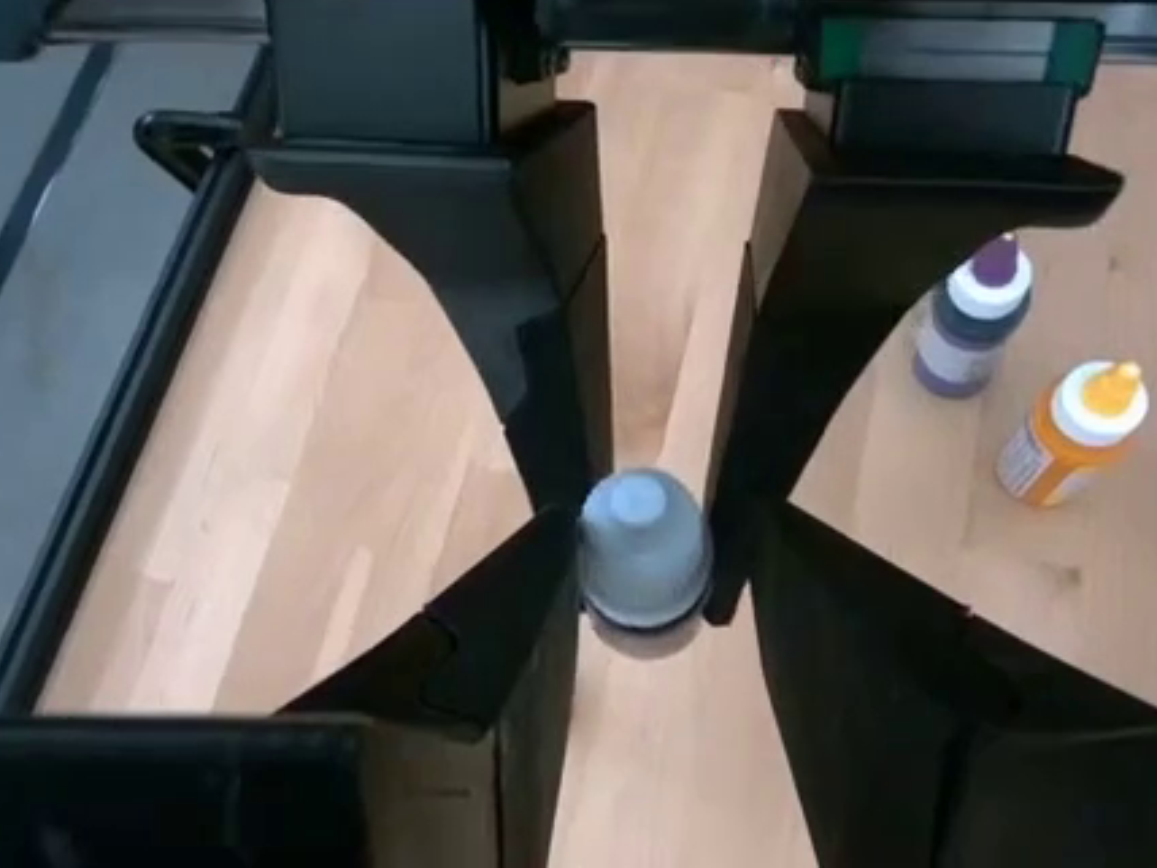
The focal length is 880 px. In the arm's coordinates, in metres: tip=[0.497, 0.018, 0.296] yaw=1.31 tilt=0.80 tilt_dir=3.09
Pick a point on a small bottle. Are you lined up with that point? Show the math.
Small bottle: pixel (642, 544)
Going straight down, the gripper lands at: (675, 542)
Error right in the picture: about -0.004 m
Error up in the picture: about -0.002 m
Picture right, in the arm's axes = (cos(yaw), sin(yaw)) = (cos(1.31), sin(1.31)) = (0.258, 0.966)
Picture up, in the arm's axes = (-sin(yaw), cos(yaw)) = (-0.966, 0.258)
Move = error right * picture right + error up * picture up = -0.004 * (0.258, 0.966) + (-0.002) * (-0.966, 0.258) = (0.001, -0.004) m
Goal = tip + move = (0.497, 0.018) + (0.001, -0.004) = (0.498, 0.014) m
Distance to move = sqrt(0.001^2 + (-0.004)^2) = 0.004 m
Lined up (within 0.02 m)? 0.004 < 0.02, so yes
